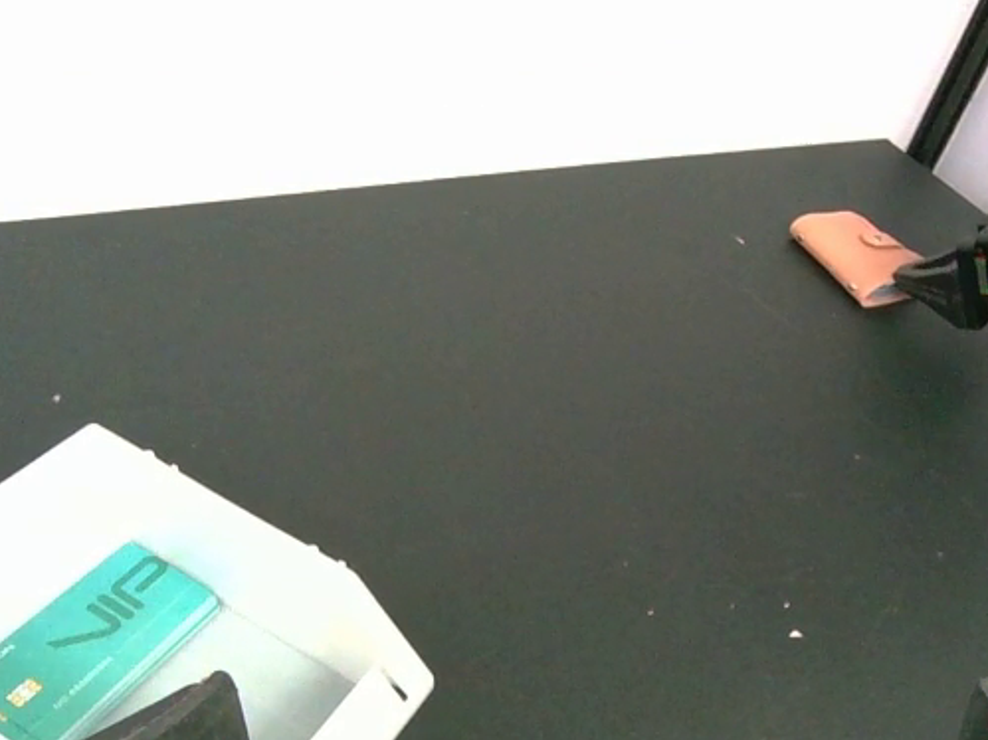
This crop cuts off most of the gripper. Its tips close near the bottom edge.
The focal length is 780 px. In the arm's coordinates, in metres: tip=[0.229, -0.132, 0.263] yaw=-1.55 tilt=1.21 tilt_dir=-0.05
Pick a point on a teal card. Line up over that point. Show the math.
Teal card: at (80, 653)
Where the gripper would land: below the image
Error right in the image ≈ -0.187 m
Error up in the image ≈ 0.122 m
Image right, in the arm's axes = (cos(yaw), sin(yaw)) = (cos(-1.55), sin(-1.55)) = (0.021, -1.000)
Image up, in the arm's axes = (-sin(yaw), cos(yaw)) = (1.000, 0.021)
Move = error right × image right + error up × image up = -0.187 × (0.021, -1.000) + 0.122 × (1.000, 0.021) = (0.118, 0.190) m
Goal = tip + move = (0.229, -0.132) + (0.118, 0.190) = (0.347, 0.058) m
Length of the move = √(0.118² + 0.190²) = 0.224 m
Lined up before moving (within 0.02 m)? 0.224 ≥ 0.02, so no
